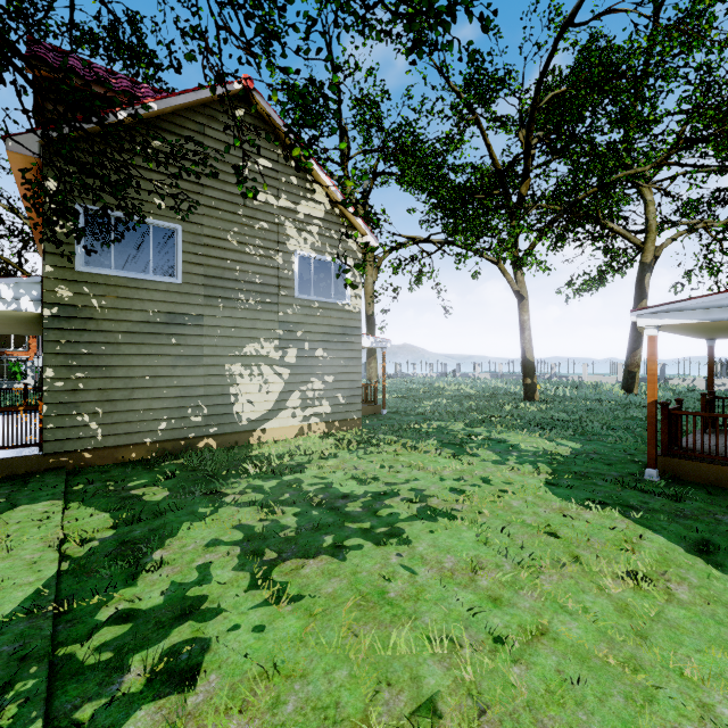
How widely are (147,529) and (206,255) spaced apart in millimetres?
6656

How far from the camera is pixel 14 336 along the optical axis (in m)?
37.8

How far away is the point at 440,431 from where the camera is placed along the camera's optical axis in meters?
11.6

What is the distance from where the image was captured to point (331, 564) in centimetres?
392

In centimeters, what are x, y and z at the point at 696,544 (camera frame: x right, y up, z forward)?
(399, -216, 437)

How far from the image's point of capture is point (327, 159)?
3684 mm

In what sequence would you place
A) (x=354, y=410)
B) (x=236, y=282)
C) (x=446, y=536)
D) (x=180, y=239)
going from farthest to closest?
(x=354, y=410) > (x=236, y=282) > (x=180, y=239) > (x=446, y=536)

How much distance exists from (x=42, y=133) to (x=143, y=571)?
19.3 feet

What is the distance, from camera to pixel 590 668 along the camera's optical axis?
2.59 m

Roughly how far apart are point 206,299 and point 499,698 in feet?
30.0

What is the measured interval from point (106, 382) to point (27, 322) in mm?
3228

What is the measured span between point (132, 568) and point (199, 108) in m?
10.1

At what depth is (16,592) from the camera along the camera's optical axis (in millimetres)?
3396

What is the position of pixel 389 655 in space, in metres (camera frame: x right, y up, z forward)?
(0.19, -2.16, 2.70)

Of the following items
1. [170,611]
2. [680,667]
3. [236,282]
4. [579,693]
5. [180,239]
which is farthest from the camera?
[236,282]

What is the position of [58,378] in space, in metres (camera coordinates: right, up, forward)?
(-6.18, -0.29, 7.37)

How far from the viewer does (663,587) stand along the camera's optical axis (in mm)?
3523

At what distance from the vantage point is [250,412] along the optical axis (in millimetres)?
9836

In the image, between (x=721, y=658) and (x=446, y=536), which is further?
(x=446, y=536)

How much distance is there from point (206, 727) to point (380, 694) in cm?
107

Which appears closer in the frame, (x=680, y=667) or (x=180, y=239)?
(x=680, y=667)

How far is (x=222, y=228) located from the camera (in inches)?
368
